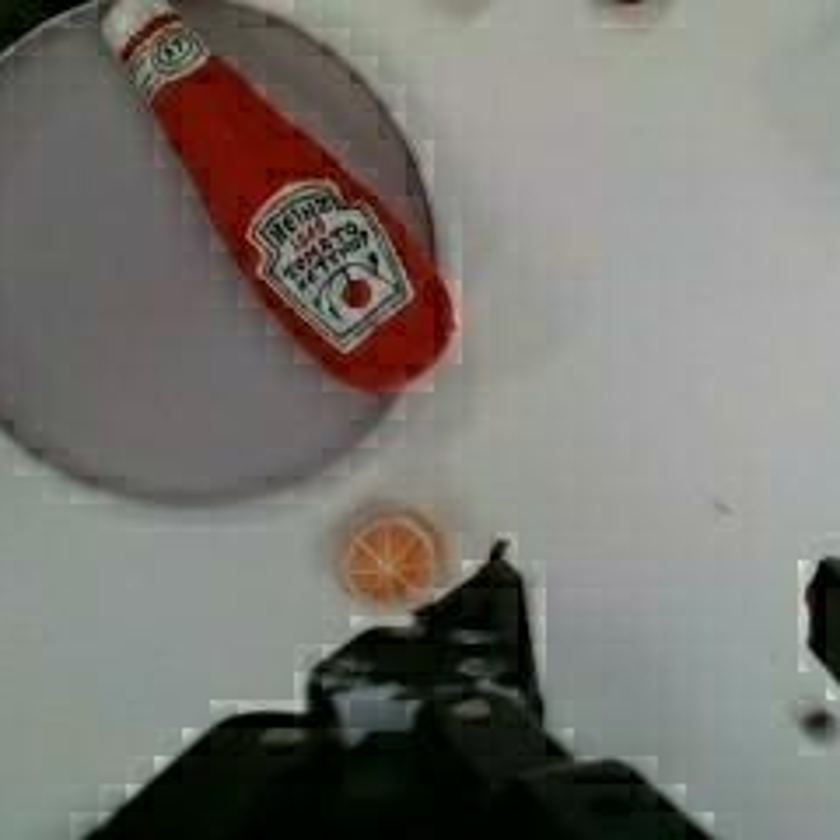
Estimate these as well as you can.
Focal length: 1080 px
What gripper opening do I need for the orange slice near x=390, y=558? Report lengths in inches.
2.3 inches or so.
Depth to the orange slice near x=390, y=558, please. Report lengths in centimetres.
Its depth is about 54.4 centimetres.
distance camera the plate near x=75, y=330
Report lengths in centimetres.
Roughly 51.8 centimetres from the viewpoint.
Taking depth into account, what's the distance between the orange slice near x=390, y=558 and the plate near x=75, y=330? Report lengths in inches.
Looks like 7.4 inches.
